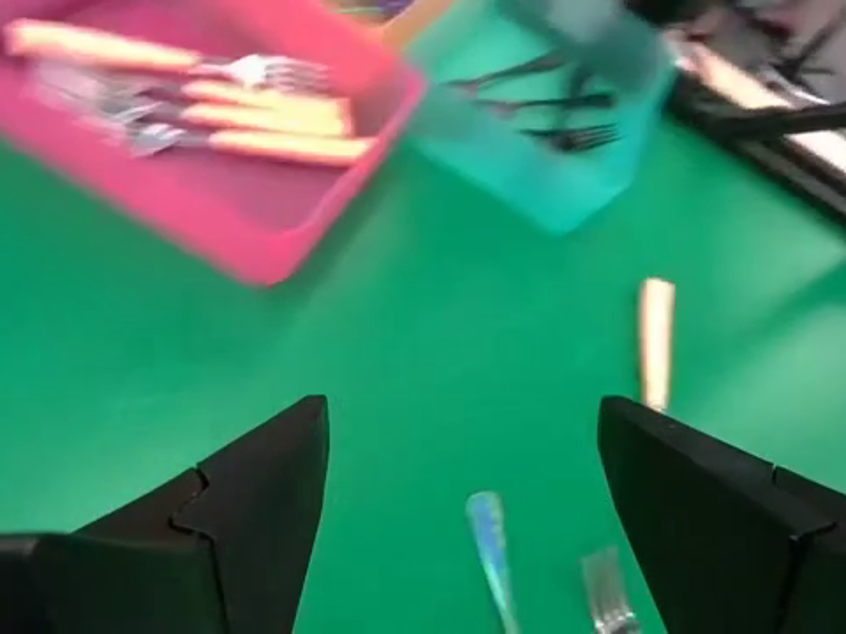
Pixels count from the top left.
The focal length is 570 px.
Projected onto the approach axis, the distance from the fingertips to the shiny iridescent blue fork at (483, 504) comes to 0.17 m.
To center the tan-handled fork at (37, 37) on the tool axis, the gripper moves 0.25 m to the left and 0.10 m up.
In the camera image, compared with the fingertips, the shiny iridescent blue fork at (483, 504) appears lower.
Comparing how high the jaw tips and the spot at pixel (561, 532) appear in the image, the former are higher.
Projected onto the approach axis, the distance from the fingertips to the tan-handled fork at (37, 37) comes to 0.31 m.
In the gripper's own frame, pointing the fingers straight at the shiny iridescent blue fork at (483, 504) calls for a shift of 0.03 m to the right and 0.15 m down.
